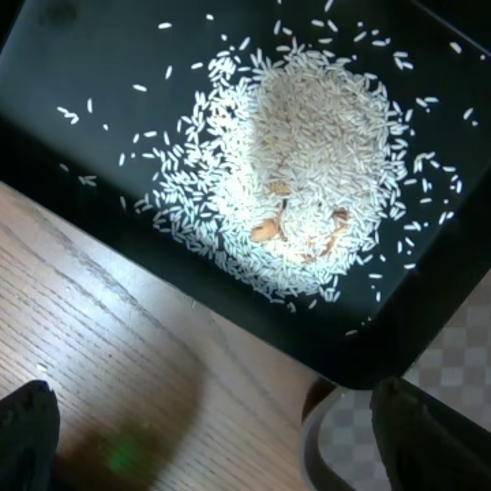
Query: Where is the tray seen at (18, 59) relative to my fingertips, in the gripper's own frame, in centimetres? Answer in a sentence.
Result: The gripper should go 10.0cm to the left, 5.9cm up and 17.9cm forward.
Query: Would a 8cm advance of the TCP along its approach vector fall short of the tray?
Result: Yes
